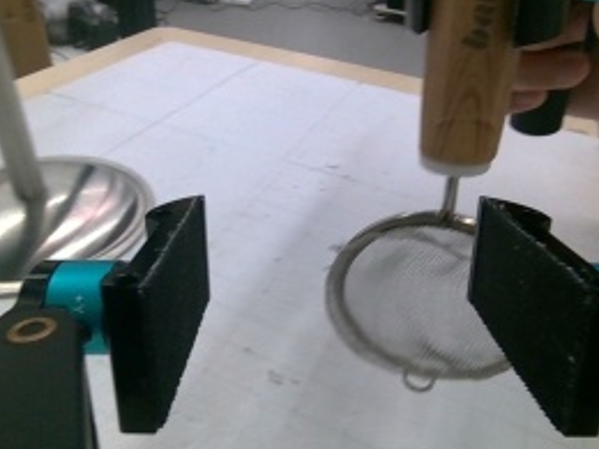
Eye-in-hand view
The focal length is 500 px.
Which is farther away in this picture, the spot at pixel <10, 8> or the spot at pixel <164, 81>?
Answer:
spot at pixel <10, 8>
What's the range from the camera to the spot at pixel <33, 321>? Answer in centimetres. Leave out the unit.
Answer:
7.1
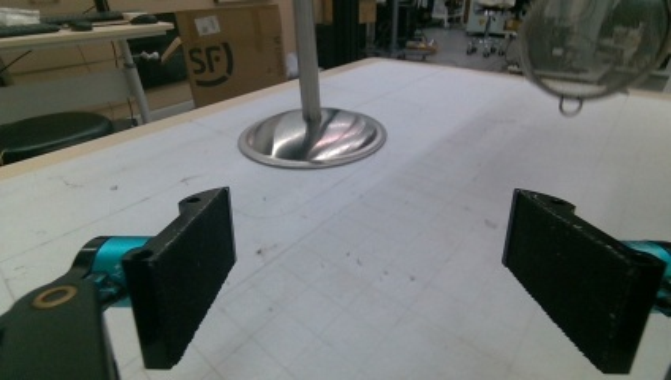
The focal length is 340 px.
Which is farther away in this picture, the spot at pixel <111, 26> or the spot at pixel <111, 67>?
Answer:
spot at pixel <111, 67>
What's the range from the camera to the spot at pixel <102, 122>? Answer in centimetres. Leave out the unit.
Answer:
102.3
